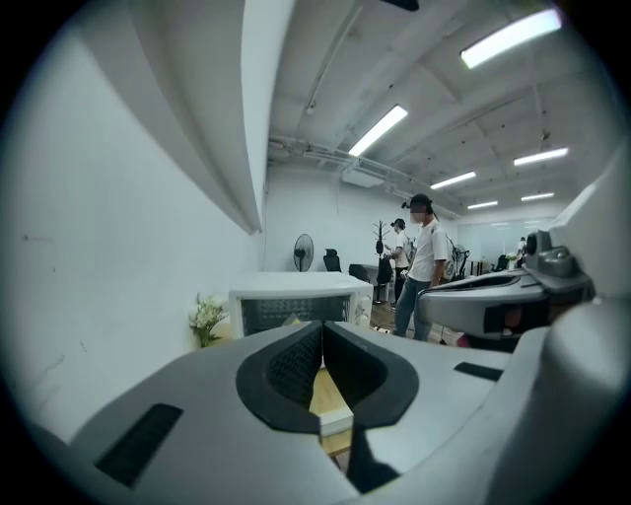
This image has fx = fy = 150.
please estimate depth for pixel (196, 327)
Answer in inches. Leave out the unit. 15.7
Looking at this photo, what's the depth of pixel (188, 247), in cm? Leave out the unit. 39.6
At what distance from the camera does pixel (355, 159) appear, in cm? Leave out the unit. 283.1
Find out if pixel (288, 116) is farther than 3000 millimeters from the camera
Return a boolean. false
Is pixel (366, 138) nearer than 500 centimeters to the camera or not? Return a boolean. true
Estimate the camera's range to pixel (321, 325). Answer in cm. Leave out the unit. 10.1
